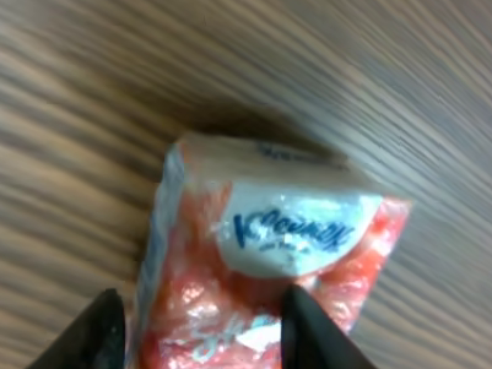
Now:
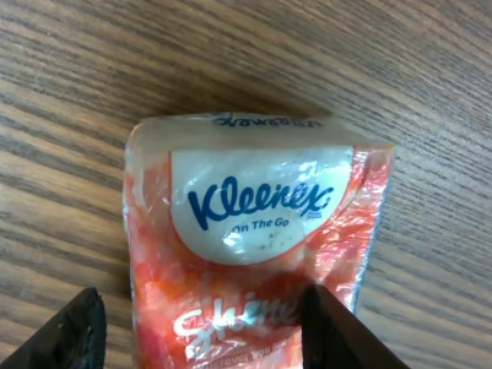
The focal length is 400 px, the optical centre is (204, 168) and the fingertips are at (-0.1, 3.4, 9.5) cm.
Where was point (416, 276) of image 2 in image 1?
[416, 295]
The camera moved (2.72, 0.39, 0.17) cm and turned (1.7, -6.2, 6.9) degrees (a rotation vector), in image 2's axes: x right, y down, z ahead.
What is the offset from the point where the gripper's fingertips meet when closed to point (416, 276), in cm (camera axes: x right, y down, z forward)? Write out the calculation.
Same point in image 1: (416, 295)
Lens distortion: small
With the camera's turn undone = (416, 295) rotated by (-1.7, 6.2, -6.9) degrees = (493, 286)
Shift in x = 493 - 416 = 77 px
Pixels from centre = 493 - 204 = 289 px
Depth = (focal length * move right - pixels from centre * move ahead) / shift = (400 * 2.72 - 289 * 0.17) / 77 = (1088 - 49.13) / 77 = 1038.87 / 77 = 13.5 cm
Right of the camera = (x - centre x) * depth / focal length = (416 - 204) * 13.5 / 400 = 7.2 cm
Down from the camera = (y - centre y) * depth / focal length = (276 - 168) * 13.5 / 400 = 3.6 cm
From the fingertips = (right, down, depth) - fingertips = (7.2, 3.6, 13.5) - (-0.1, 3.4, 9.5) = (7.3, 0.2, 4.0) cm
Is that point where the fingertips would close? no
